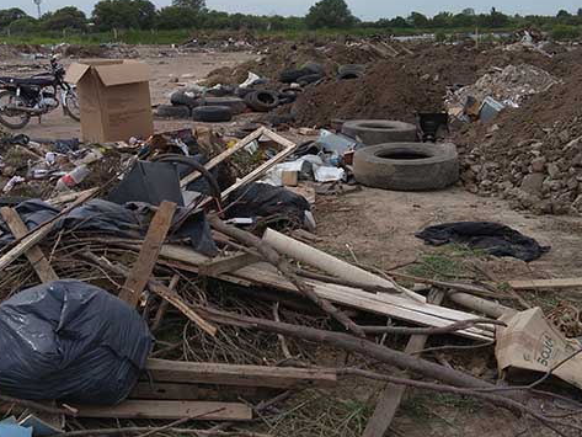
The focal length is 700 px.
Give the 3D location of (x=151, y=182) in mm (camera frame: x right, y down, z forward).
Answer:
(-975, -250, 4890)

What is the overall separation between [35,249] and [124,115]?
17.1 feet

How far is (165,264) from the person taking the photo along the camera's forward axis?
4013 mm

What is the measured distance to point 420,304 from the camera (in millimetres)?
3983

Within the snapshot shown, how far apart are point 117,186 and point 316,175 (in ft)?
10.7

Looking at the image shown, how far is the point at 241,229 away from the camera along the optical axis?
185 inches

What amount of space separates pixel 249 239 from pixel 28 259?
4.19 ft

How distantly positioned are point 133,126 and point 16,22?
44.1 metres

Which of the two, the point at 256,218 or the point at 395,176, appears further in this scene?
the point at 395,176

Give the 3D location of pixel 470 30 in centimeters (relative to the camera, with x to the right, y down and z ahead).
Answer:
(983, -1032, 3893)

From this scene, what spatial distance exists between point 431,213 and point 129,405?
168 inches

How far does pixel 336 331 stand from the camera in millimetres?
3808

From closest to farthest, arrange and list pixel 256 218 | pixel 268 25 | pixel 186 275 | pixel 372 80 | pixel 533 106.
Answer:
pixel 186 275, pixel 256 218, pixel 533 106, pixel 372 80, pixel 268 25

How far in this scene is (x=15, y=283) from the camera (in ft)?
12.8

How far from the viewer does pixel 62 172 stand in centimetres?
676

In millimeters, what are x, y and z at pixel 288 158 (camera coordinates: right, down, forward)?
(-30, -690, 8041)

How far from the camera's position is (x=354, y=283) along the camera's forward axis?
413 cm

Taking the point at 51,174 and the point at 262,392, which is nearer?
the point at 262,392

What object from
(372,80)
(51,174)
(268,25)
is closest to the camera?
(51,174)

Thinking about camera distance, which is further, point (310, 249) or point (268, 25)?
point (268, 25)

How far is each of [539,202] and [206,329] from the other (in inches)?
178

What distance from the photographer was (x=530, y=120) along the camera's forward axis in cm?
868

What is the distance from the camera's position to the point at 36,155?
297 inches
